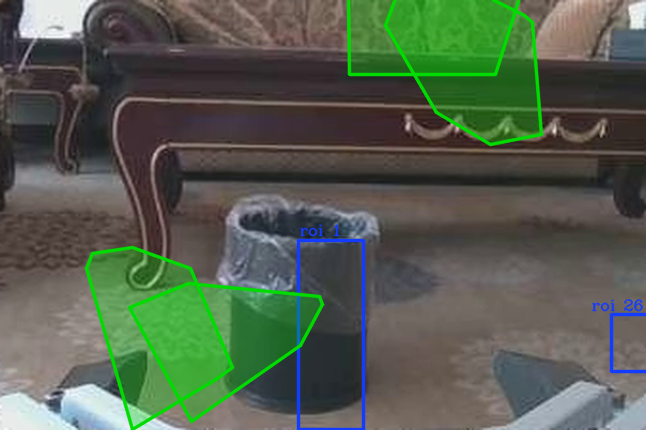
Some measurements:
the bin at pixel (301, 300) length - 0.34 m
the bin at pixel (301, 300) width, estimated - 0.21 m
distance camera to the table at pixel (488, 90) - 1.60 m
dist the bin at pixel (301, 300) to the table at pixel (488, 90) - 0.77 m
